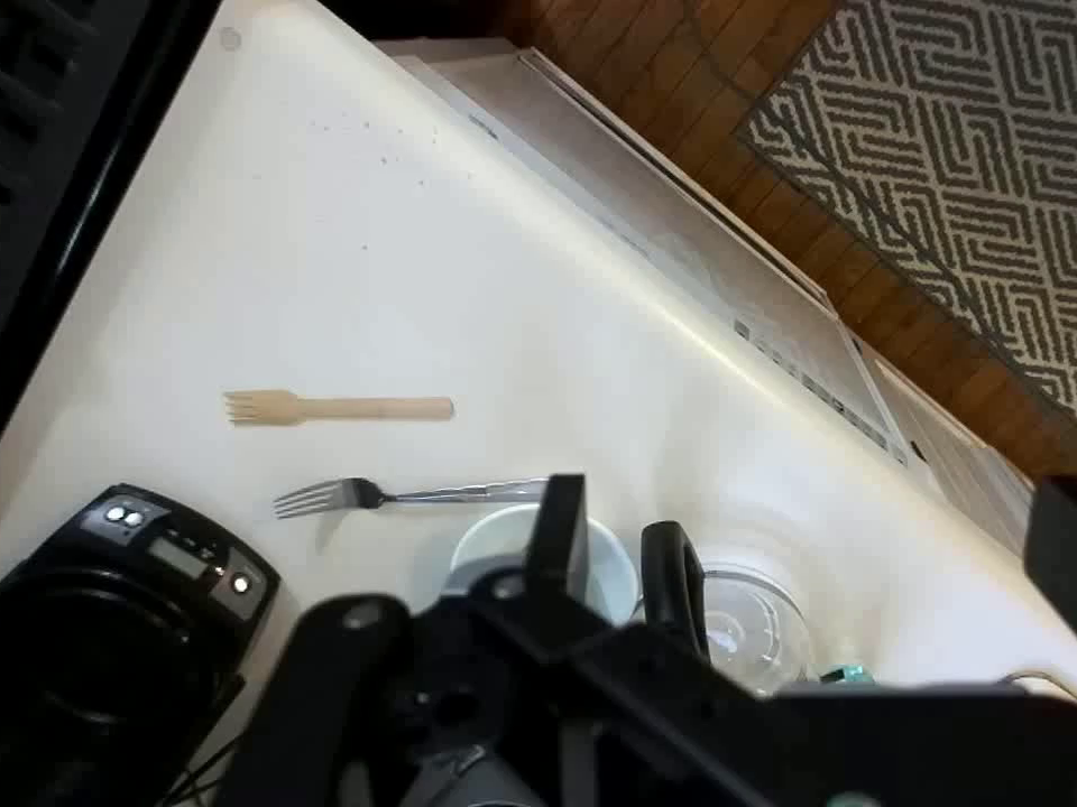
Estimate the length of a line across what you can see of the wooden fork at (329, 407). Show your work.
True size: about 16.0 cm
Edges: (228, 407), (453, 407)
Apparent size = 453 - 228 = 225 px
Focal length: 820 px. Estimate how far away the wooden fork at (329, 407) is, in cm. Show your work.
Distance from the camera = focal length * true size / apparent size = 820 * 16.0 / 225 = 58.3 cm
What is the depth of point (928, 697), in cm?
9.7
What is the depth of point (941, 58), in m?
1.282
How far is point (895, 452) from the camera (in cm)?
66.8
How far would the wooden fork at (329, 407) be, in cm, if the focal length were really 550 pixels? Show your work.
Distance from the camera = focal length * true size / apparent size = 550 * 16.0 / 225 = 39.1 cm
